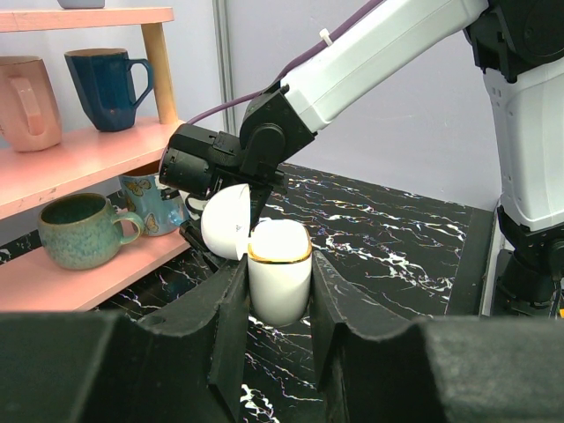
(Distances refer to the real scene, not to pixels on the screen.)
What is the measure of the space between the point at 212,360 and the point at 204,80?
0.957 metres

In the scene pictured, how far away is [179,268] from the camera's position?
55.5cm

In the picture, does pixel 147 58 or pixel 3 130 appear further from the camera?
pixel 147 58

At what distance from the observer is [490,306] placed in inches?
18.87

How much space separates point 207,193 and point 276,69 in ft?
1.972

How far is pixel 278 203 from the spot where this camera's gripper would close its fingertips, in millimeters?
582

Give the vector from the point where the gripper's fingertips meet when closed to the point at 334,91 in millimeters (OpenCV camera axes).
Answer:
(49, -133, 167)

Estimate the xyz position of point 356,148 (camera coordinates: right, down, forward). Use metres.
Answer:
(0.183, -0.165, 0.857)

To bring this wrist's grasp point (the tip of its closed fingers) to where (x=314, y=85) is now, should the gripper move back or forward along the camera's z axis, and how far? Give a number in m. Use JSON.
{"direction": "forward", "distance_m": 0.164}

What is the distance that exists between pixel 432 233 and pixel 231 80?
67.1 cm

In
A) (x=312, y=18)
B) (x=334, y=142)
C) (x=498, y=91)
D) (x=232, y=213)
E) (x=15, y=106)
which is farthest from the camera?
(x=334, y=142)

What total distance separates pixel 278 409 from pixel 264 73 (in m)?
0.785

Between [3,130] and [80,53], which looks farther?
[80,53]

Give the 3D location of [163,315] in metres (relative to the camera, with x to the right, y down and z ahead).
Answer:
(-0.027, 0.023, 0.077)

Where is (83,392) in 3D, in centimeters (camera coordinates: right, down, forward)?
(-1.8, 1.6, 3.0)

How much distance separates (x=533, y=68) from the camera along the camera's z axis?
30.3 cm

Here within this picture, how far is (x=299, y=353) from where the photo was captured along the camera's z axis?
421 millimetres

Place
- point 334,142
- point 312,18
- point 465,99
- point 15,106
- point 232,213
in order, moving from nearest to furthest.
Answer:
point 232,213, point 15,106, point 465,99, point 312,18, point 334,142

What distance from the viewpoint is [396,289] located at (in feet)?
1.685

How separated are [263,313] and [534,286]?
0.485 m

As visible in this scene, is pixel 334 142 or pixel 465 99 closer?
pixel 465 99

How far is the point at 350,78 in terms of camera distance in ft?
1.023

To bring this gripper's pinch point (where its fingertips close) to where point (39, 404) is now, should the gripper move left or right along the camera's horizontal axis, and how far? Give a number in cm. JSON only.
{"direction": "left", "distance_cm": 1.9}

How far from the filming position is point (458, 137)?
72.7cm

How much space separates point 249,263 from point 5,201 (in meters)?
0.362

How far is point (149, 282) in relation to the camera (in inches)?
20.76

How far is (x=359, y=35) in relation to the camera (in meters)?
0.296
